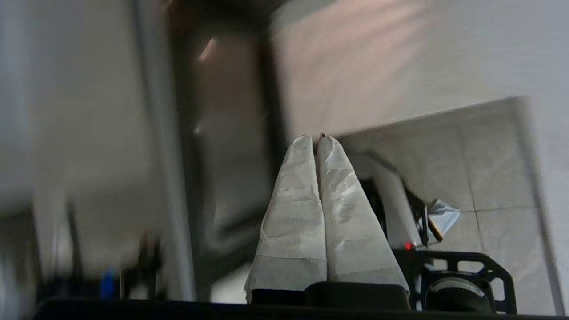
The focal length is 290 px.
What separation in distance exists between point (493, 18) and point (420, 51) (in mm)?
92

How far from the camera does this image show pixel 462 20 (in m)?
0.382

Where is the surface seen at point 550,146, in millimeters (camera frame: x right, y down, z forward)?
(338, -19, 356)

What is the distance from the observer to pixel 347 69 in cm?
45.6

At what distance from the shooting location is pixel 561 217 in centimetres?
36.0

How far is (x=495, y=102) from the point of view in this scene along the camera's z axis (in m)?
0.374

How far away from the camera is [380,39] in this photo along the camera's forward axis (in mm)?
430

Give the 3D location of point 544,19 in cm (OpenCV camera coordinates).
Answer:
(31.8, -17.5, 34.5)

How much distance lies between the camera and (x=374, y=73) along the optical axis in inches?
17.24

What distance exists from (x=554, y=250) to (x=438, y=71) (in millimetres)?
281

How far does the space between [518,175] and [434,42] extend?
0.704 feet

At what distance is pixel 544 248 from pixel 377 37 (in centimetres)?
37.4

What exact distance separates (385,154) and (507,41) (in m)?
0.215

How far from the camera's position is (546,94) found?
35.0 centimetres

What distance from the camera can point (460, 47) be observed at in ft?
1.266

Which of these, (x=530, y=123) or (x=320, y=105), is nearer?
(x=530, y=123)

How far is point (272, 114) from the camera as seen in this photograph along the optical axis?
1.725ft

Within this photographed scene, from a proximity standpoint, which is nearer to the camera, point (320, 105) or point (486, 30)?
point (486, 30)

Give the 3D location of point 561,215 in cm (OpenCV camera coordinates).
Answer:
(35.5, 7.0, 36.0)

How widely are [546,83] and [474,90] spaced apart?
2.98 inches
